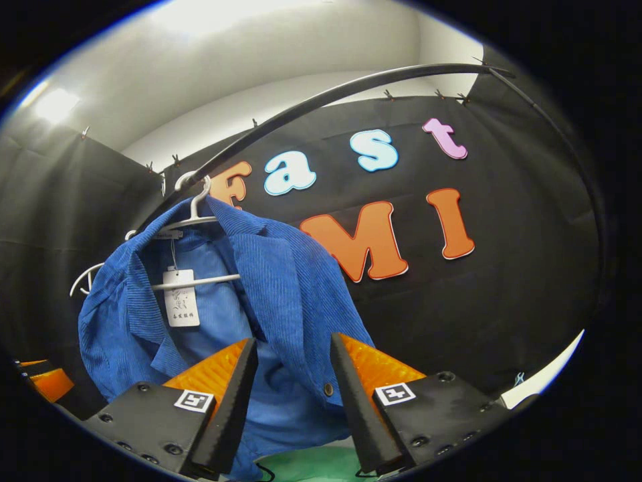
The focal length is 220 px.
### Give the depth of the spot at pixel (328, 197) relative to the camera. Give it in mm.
around 893 millimetres

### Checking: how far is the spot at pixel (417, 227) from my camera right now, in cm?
around 83.4 centimetres

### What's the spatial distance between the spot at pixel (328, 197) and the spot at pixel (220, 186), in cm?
around 53.9 centimetres

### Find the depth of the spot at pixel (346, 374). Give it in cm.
around 9.1 centimetres

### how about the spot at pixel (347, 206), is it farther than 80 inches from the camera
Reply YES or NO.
NO

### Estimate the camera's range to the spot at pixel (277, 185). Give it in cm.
around 91.3 centimetres

